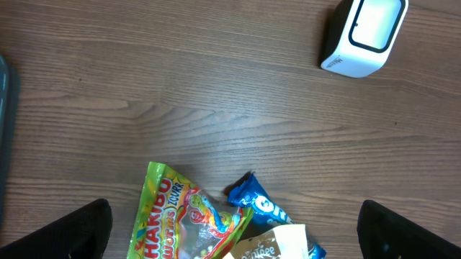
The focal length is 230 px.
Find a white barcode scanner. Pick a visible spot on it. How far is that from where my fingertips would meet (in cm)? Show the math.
Where the fingertips would meet: pixel (229, 213), depth ~ 9.5 cm
White barcode scanner: pixel (367, 20), depth ~ 34.9 cm
Forward = object depth - fingertip depth = 34.9 - 9.5 = 25.4 cm
Right of the fingertips ~ 20.6 cm
Down from the fingertips ~ -20.0 cm
Distance = sqrt(forward**2 + right**2 + down**2) = sqrt(25.4**2 + 20.6**2 + (-20.0)**2) = 38.3 cm
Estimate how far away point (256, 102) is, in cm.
39.1
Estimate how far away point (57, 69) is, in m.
0.337
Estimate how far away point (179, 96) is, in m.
0.368
